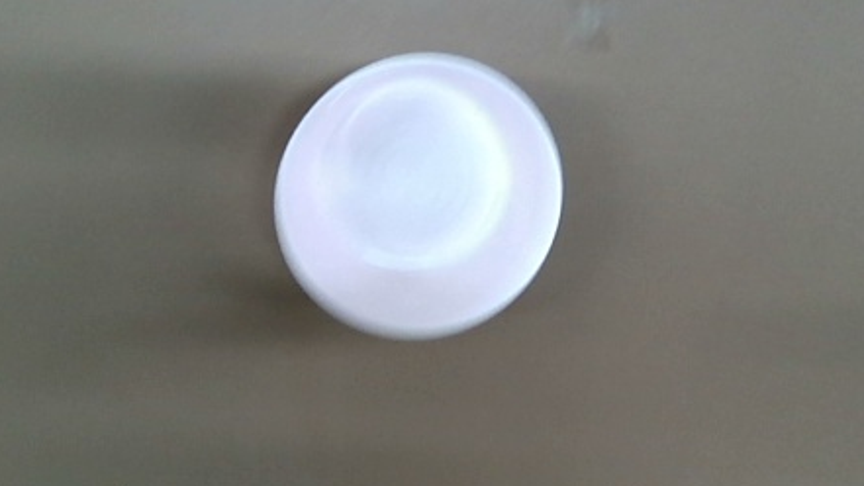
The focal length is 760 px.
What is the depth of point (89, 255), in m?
0.349
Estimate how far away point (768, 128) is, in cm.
37.1
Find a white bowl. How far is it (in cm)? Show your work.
Position in the image: (420, 175)
Edges: (275, 195), (561, 195)
Apparent size = 561 − 275 = 286 px
Real size ≈ 13.0 cm
Depth = focal length × real size ÷ apparent size = 760 × 13.0 ÷ 286 = 34.5 cm
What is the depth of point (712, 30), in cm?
35.2
